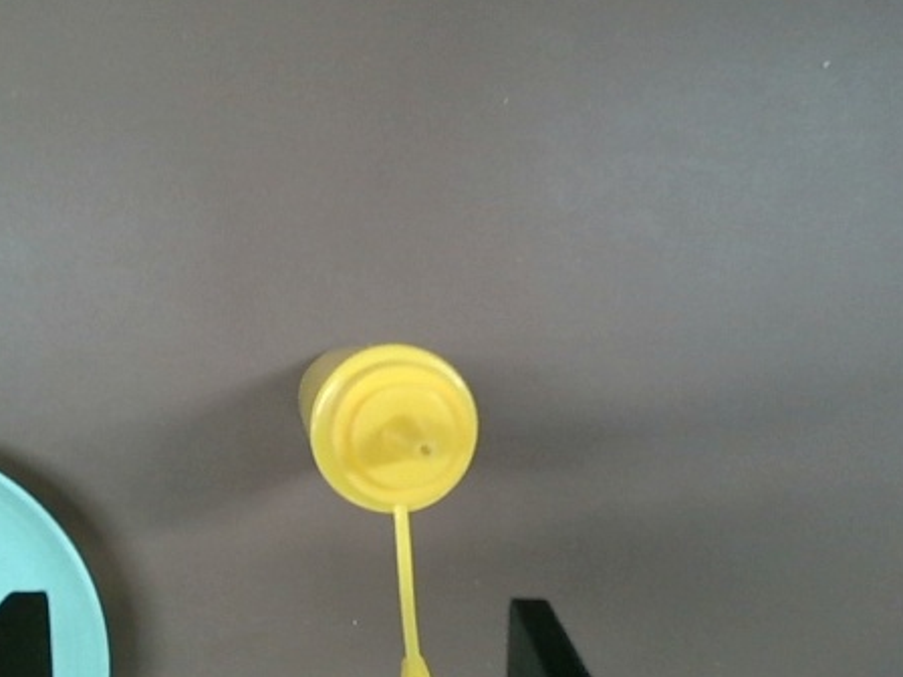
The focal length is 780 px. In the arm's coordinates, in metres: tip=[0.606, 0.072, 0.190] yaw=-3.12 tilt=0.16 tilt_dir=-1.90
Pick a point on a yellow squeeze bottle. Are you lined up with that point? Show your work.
Yellow squeeze bottle: pixel (388, 412)
Going straight down, the gripper lands at: (287, 476)
Error right in the image ≈ 0.028 m
Error up in the image ≈ 0.038 m
Image right, in the arm's axes = (cos(yaw), sin(yaw)) = (cos(-3.12), sin(-3.12)) = (-1.000, -0.022)
Image up, in the arm's axes = (-sin(yaw), cos(yaw)) = (0.022, -1.000)
Move = error right × image right + error up × image up = 0.028 × (-1.000, -0.022) + 0.038 × (0.022, -1.000) = (-0.027, -0.039) m
Target = tip + move = (0.606, 0.072) + (-0.027, -0.039) = (0.579, 0.033) m
Distance to move = √((-0.027)² + (-0.039)²) = 0.047 m
Lined up (within 0.02 m)? 0.047 ≥ 0.02, so no
